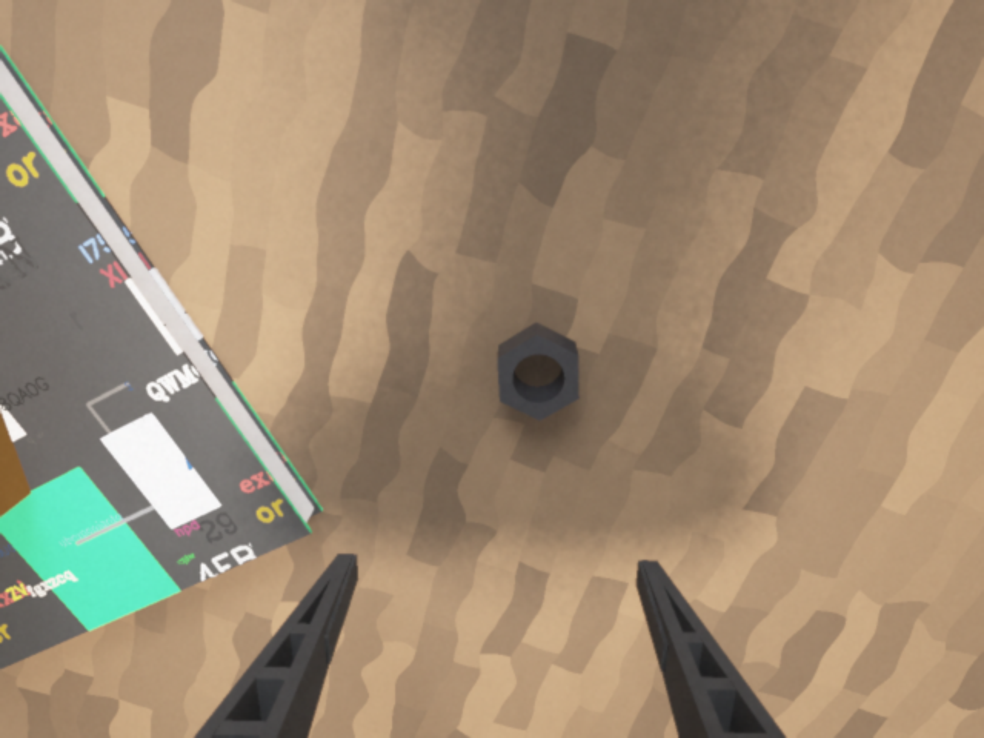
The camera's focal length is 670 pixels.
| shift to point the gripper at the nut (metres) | 0.013 right, 0.040 up |
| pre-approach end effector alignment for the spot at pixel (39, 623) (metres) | 0.132 left, 0.033 down |
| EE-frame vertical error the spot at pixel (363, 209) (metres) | 0.083 up |
